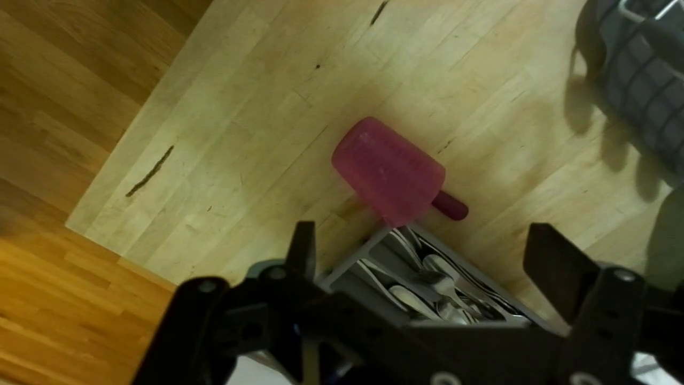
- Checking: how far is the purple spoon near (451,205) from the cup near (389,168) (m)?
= 0.120
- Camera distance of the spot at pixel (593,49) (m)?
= 0.339
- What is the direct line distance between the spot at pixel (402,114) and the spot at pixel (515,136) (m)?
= 0.115
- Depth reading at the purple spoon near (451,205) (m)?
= 0.413
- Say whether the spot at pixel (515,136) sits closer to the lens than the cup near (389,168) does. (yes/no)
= no
